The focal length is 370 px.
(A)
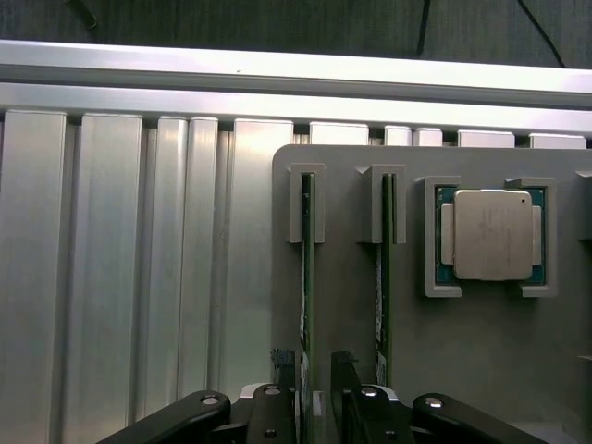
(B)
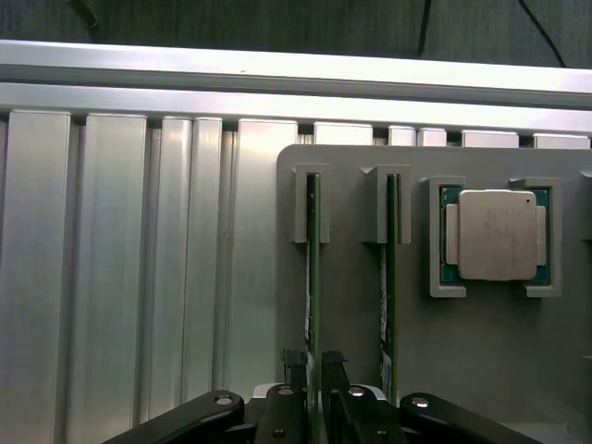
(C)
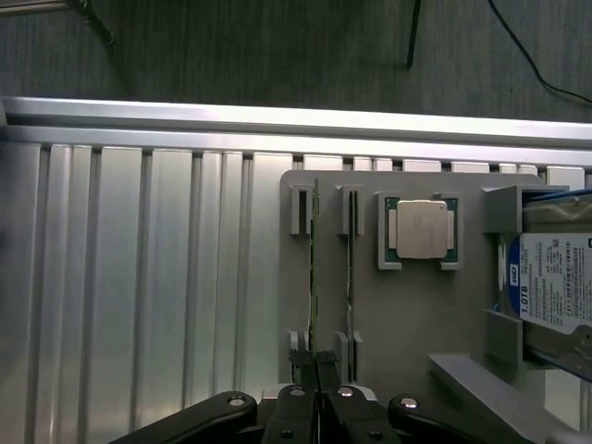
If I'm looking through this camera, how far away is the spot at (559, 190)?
240 millimeters.
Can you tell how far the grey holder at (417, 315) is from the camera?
279 millimeters.
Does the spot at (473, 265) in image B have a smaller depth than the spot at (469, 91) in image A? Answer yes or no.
Yes.
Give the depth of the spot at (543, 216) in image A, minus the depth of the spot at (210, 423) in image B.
82 millimeters.
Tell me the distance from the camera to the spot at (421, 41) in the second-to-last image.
1050 millimeters.
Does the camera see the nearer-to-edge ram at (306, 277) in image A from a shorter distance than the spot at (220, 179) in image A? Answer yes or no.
Yes.
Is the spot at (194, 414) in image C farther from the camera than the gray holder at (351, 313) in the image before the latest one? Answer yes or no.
No.
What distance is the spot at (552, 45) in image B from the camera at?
1079 millimeters.
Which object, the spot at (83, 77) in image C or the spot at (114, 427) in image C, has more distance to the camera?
The spot at (83, 77) in image C.
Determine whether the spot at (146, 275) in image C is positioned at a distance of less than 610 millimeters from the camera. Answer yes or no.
Yes.
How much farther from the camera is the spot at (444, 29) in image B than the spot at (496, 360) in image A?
882 millimeters.
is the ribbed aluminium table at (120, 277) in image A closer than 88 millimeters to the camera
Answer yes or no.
No.
